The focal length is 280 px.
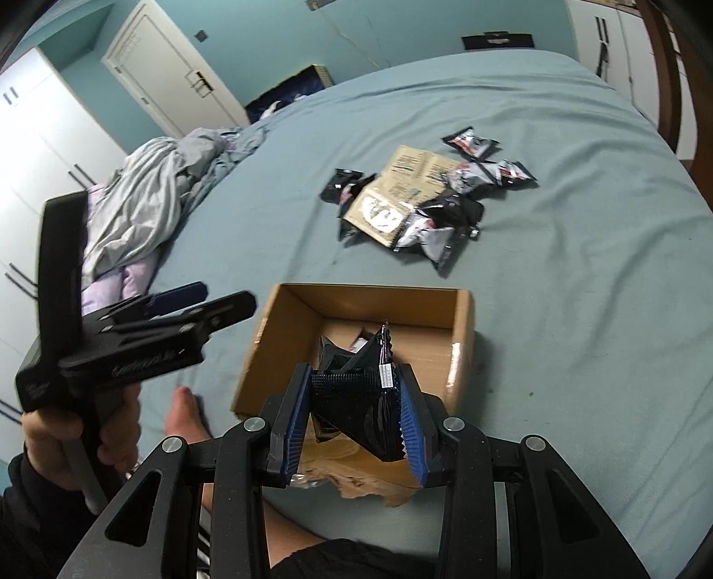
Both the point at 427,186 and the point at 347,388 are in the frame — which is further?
the point at 427,186

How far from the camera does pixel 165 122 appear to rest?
6.257 ft

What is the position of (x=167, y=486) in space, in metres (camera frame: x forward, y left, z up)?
(0.045, 0.046, -0.048)

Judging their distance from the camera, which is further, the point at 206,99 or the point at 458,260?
the point at 206,99

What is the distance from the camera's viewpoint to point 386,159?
0.422 m

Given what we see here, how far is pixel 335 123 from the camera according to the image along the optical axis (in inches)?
23.72

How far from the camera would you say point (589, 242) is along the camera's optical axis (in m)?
0.214

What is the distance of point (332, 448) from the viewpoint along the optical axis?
172mm

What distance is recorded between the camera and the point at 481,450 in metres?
0.061

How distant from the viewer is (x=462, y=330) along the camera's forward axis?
167 millimetres

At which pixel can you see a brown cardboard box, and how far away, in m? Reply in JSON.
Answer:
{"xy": [463, 319], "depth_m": 0.170}

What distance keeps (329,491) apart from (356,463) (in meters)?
0.086

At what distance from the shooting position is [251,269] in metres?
0.419

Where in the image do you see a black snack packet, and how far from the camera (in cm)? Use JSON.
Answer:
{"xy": [358, 401], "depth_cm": 10.7}

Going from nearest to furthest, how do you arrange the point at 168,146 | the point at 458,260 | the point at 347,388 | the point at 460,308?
the point at 347,388, the point at 460,308, the point at 458,260, the point at 168,146

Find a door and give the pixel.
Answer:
(165, 75)

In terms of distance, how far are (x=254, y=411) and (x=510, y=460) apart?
228 mm

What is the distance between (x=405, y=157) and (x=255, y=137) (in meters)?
0.707

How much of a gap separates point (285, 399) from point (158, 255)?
0.779 m

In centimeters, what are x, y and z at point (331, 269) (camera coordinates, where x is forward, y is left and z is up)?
(34.5, 3.1, 2.5)
